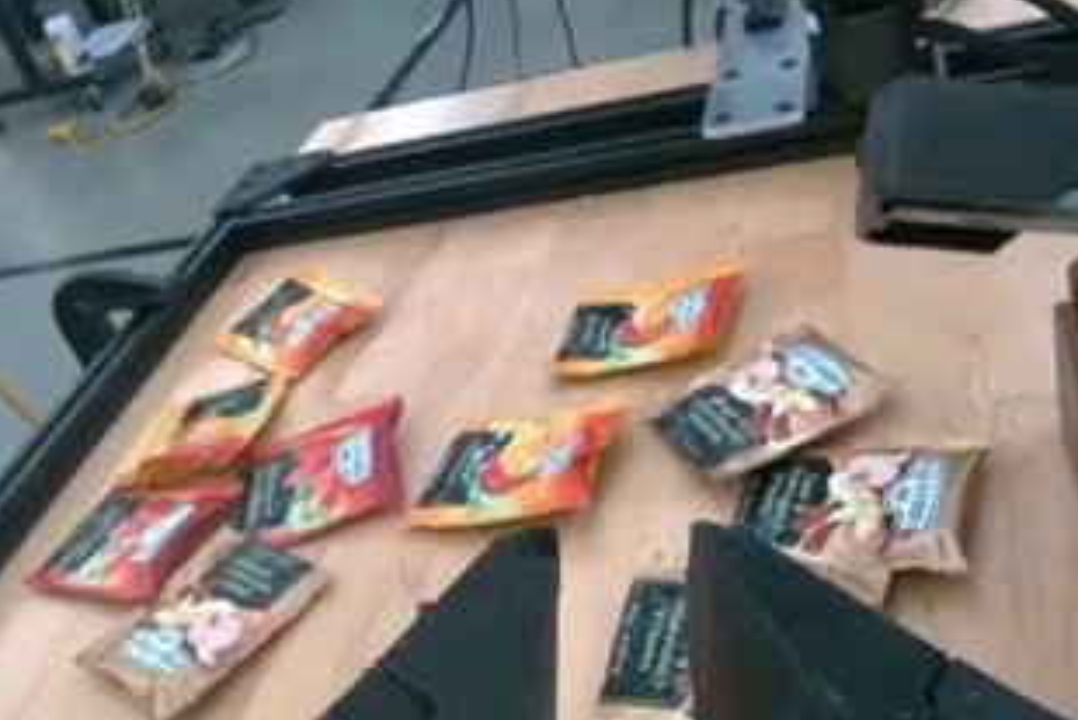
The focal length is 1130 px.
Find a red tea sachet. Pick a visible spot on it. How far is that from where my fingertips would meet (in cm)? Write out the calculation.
Where the fingertips would meet: pixel (607, 555), depth ≈ 11.0 cm
Red tea sachet: pixel (328, 474), depth ≈ 44.8 cm
Forward = object depth - fingertip depth = 44.8 - 11.0 = 33.8 cm
Right of the fingertips ≈ -7.9 cm
Down from the fingertips ≈ 2.7 cm
Distance = √(forward² + right² + down²) = √(33.8² + (-7.9)² + 2.7²) = 34.8 cm
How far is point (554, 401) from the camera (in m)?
0.452
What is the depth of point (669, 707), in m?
0.311
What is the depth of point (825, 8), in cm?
52.0
